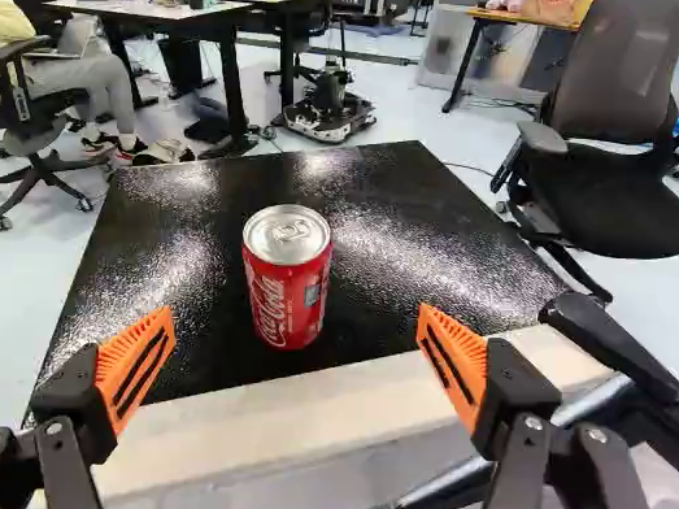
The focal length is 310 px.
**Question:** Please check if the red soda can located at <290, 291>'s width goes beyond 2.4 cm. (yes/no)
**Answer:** yes

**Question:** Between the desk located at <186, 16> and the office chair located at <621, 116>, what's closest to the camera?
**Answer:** office chair

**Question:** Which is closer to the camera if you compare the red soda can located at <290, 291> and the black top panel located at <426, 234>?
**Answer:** red soda can

